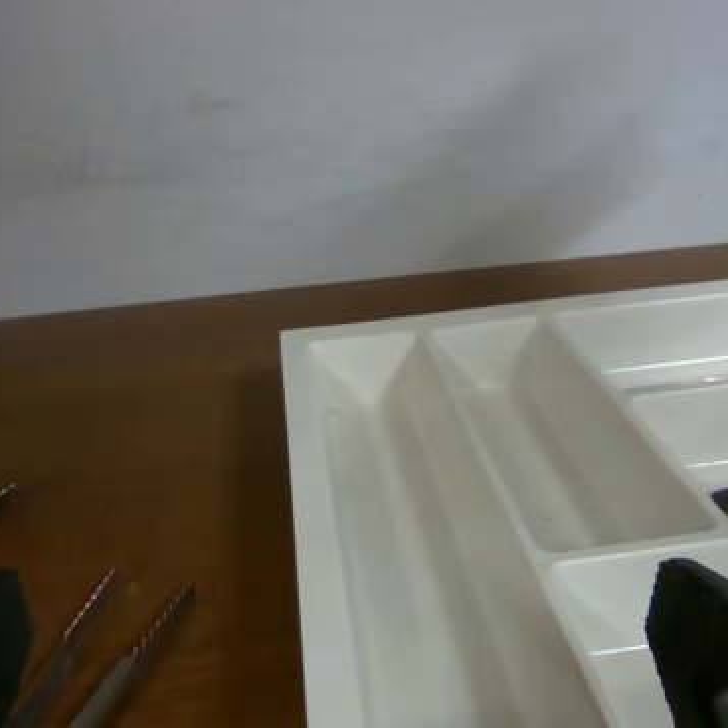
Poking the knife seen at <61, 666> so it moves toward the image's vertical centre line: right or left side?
left

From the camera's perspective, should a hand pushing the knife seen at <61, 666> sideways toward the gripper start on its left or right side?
left

